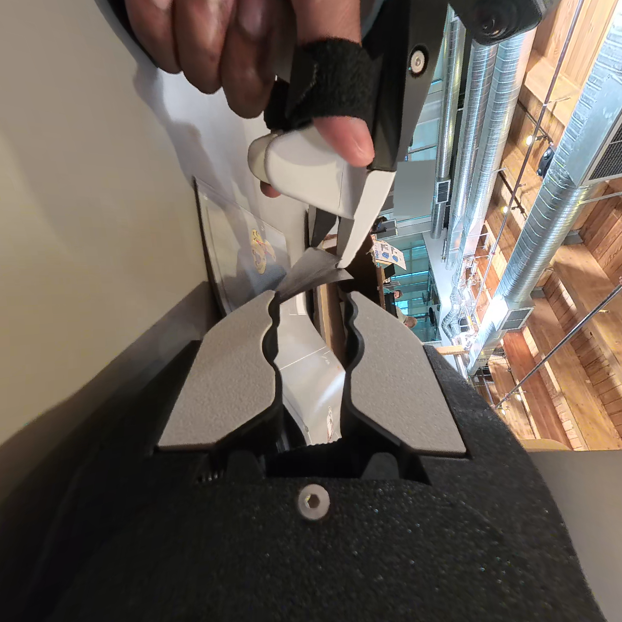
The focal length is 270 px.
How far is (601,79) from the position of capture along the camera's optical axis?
1.90m

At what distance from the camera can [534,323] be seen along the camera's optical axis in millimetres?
4336

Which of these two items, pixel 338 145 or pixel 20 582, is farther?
pixel 338 145

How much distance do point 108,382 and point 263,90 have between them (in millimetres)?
134

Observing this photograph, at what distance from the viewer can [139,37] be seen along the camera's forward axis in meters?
0.11

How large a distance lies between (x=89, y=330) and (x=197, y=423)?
0.149 feet

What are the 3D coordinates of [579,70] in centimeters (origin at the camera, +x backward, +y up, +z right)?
(-311.1, 275.3, 307.8)

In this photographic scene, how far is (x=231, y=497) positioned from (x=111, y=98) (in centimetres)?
13.5

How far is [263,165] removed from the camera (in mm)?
123

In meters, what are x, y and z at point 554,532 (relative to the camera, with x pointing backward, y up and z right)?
(-0.050, -0.041, 0.045)

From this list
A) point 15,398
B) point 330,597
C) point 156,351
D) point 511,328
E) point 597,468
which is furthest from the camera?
point 511,328

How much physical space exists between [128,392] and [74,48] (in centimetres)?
11.3

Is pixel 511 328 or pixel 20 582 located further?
pixel 511 328

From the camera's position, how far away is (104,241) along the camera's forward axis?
8.9 cm

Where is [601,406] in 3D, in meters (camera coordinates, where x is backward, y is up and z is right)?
(-3.536, -1.265, 3.810)

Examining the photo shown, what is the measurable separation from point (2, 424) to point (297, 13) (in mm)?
145

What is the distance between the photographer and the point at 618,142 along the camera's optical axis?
6.395 feet

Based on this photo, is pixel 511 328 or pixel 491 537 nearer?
pixel 491 537

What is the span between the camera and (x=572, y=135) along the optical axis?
224.4 centimetres

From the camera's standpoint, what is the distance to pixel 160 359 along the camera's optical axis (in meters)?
0.10

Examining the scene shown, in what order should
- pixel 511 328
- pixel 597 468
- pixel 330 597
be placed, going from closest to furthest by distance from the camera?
pixel 330 597 → pixel 597 468 → pixel 511 328

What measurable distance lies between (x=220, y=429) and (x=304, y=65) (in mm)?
119

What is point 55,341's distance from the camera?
7.2cm
